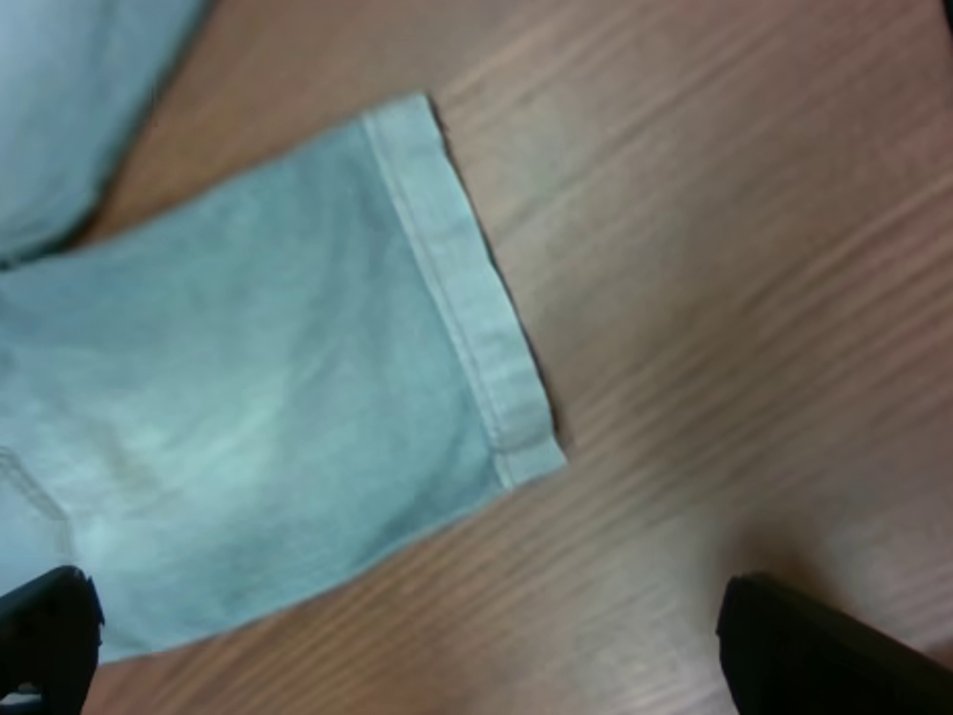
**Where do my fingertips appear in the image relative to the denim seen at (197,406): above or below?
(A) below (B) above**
A

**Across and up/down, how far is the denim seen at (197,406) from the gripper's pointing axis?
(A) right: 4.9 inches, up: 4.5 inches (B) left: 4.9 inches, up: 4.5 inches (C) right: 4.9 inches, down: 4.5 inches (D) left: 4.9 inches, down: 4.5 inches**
D

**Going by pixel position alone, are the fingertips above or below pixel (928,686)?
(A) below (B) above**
B

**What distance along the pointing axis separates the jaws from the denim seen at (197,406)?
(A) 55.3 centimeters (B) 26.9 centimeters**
B

